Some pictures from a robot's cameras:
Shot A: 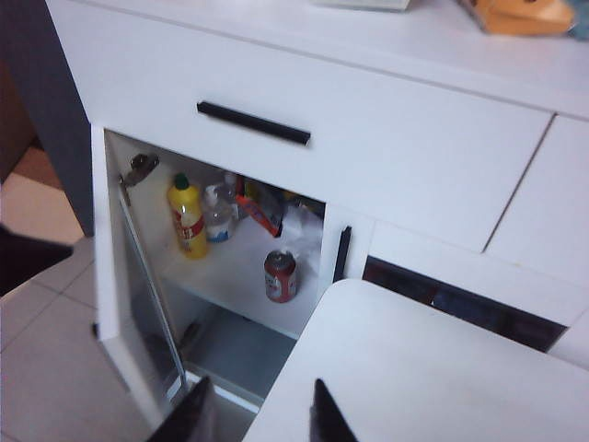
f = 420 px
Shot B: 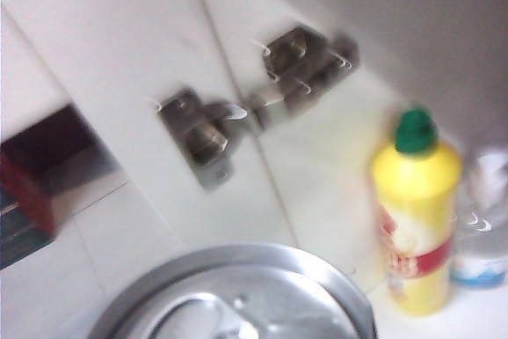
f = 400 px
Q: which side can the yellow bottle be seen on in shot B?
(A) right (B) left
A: (A)
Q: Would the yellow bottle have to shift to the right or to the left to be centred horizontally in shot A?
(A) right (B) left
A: (A)
